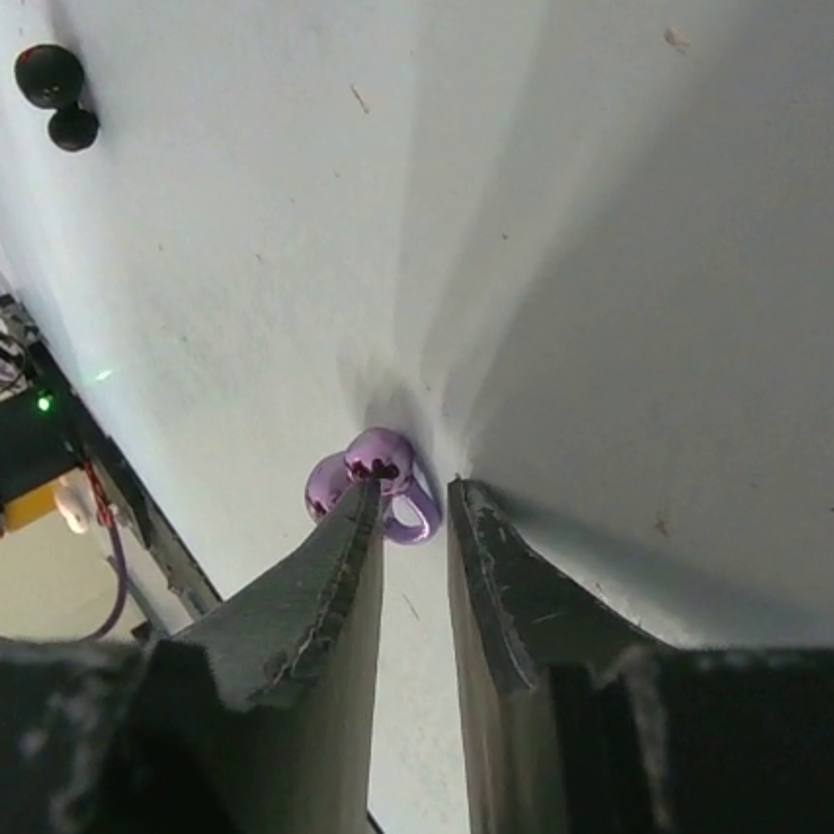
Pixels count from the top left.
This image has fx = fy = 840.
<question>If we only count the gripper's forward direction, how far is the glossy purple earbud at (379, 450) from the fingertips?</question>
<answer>About 1.0cm along the axis.</answer>
